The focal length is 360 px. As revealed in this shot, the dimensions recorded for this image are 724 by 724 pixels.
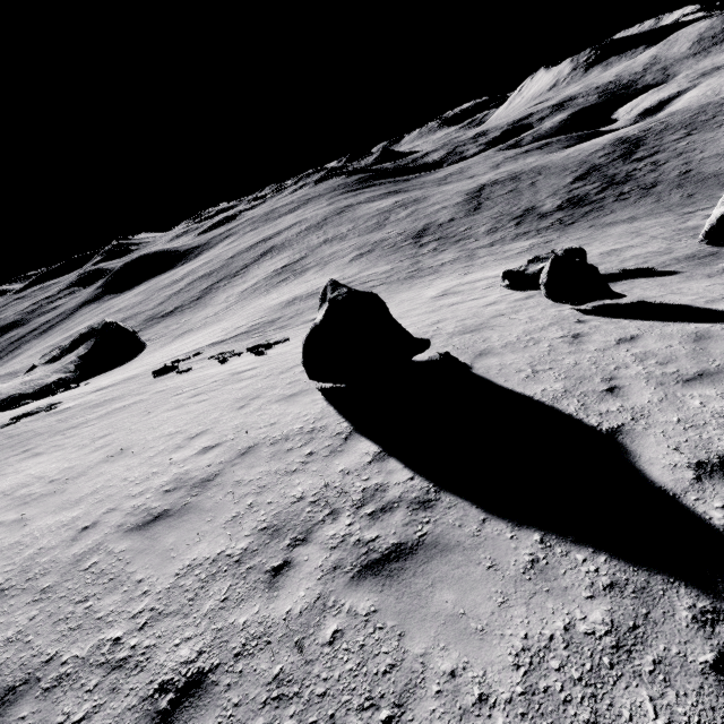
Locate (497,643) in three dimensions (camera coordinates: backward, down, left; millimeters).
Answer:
(-3209, 2492, -1198)

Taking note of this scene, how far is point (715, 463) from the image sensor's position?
4.27 meters

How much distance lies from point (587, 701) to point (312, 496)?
147 inches

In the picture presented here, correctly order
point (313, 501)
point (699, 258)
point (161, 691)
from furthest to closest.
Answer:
point (699, 258), point (313, 501), point (161, 691)

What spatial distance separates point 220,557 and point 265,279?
5397 centimetres

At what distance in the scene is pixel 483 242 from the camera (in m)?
33.7

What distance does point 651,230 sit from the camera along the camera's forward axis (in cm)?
2472

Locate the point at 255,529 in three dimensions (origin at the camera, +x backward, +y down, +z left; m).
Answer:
(-5.16, 2.39, 1.52)

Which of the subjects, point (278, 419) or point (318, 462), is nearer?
point (318, 462)

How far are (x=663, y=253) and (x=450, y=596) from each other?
66.9 feet

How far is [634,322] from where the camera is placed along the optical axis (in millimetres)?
8617

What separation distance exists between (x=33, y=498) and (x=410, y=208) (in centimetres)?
5950

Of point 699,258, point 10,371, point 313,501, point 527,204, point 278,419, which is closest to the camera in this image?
point 313,501

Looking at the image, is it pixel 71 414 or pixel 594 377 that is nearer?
pixel 594 377

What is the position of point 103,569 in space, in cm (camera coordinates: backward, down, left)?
(-520, 298, 371)

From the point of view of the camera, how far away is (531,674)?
9.71ft

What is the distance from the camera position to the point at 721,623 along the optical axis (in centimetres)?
295

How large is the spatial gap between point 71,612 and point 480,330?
1055cm

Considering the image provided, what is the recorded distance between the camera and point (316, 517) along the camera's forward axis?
200 inches

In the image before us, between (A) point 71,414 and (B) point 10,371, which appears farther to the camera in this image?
(B) point 10,371

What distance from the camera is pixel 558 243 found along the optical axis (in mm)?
27328

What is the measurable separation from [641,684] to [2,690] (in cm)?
621

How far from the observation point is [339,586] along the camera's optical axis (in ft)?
13.2
